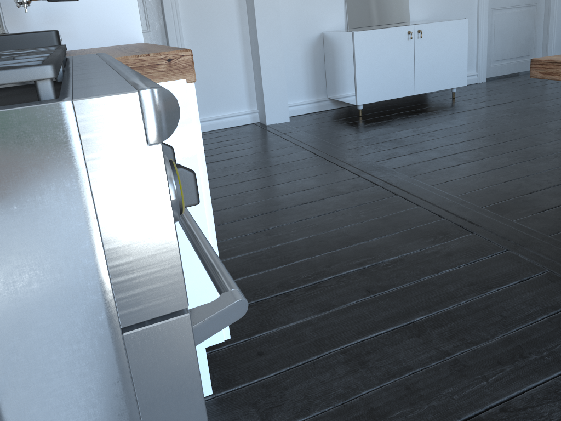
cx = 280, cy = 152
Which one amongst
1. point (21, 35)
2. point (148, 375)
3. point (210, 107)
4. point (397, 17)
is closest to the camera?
point (148, 375)

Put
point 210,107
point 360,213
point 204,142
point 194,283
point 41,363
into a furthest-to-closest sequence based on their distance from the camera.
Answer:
point 210,107 > point 204,142 > point 360,213 > point 194,283 > point 41,363

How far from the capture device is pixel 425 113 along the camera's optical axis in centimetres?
412

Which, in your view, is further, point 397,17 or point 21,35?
point 397,17

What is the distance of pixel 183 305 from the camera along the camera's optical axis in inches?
15.4

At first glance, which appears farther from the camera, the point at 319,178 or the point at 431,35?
the point at 431,35

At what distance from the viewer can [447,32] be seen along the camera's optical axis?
433cm

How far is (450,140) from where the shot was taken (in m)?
3.30

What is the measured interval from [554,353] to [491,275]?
40 centimetres

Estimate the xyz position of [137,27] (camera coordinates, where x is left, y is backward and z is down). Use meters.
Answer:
(0.51, -1.72, -0.45)

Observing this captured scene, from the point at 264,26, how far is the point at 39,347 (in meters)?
3.87

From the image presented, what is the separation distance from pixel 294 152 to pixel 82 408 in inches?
118

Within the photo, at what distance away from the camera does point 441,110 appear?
13.7 feet

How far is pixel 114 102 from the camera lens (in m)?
0.33

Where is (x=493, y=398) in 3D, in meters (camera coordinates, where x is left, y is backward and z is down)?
(-0.51, -1.16, 0.59)

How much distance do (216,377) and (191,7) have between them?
3252 mm

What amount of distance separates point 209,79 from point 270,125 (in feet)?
2.16

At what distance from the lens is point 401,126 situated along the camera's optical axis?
3.77 m

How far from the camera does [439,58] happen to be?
4358 millimetres

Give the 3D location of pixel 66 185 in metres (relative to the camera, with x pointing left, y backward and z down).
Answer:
(0.15, -0.33, 0.02)

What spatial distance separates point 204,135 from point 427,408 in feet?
10.5

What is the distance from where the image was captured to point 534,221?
2.03 metres
